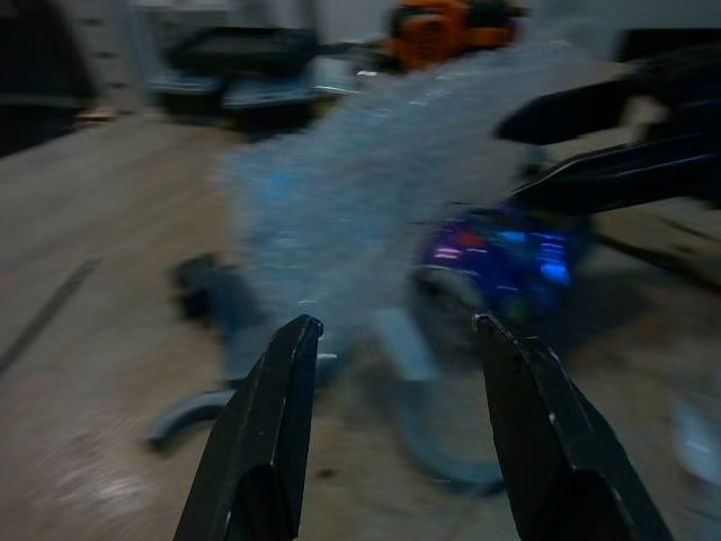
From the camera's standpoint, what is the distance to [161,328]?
0.902ft

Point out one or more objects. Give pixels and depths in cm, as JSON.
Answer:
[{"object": "can", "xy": [496, 254], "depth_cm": 23.4}]

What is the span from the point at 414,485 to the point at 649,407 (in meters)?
0.118

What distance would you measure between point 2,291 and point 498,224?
32.9 cm

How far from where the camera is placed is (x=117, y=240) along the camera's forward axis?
35.9 centimetres

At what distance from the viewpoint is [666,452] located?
7.70 inches

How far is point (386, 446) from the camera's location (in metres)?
0.204

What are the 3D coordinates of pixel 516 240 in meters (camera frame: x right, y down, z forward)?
(0.078, -0.014, 0.238)

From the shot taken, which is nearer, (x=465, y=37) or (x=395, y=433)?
(x=395, y=433)

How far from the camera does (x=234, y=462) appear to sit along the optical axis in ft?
0.209

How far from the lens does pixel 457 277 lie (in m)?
0.231

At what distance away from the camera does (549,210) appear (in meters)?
0.226

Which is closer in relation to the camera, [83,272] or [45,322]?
[45,322]

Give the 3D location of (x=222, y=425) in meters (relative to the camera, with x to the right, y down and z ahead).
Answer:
(-0.022, 0.024, 0.072)

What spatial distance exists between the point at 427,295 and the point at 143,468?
15.8cm

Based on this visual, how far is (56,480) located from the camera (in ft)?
0.656

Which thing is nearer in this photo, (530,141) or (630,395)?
(630,395)

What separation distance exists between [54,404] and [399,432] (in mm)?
176
